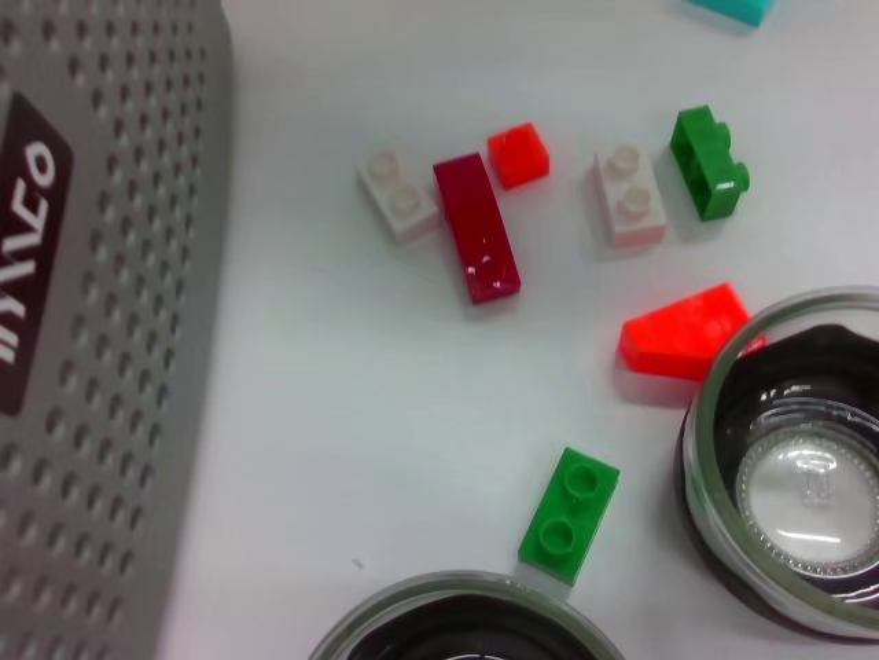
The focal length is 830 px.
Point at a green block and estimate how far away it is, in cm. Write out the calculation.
Pixel: (563, 530)
Opposite edges: (544, 570), (594, 459)
Size in the image = sqrt((594 - 544)^2 + (570 - 459)^2) = 122 px
Real size ≈ 3.1 cm
Depth = focal length * real size / size in the image = 830 * 3.1 / 122 = 21.1 cm
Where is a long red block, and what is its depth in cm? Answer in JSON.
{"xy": [676, 343], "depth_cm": 22.6}
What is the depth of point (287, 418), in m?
0.24
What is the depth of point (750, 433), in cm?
21.7
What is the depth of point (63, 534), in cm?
16.8
